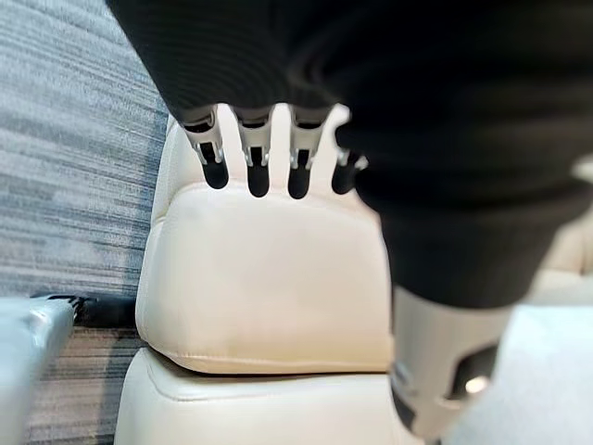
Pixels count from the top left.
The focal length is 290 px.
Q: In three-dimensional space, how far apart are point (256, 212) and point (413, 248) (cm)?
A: Roughly 25.0cm in a straight line.
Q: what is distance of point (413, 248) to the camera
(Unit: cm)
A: About 6.1cm.
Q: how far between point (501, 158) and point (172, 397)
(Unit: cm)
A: Estimated: 32.2cm.
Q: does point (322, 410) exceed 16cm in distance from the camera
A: yes
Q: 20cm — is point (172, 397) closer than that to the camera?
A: no
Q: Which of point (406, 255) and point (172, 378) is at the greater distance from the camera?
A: Point (172, 378).
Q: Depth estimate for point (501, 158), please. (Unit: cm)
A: Looks like 4.8cm.
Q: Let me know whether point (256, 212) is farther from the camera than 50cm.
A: no
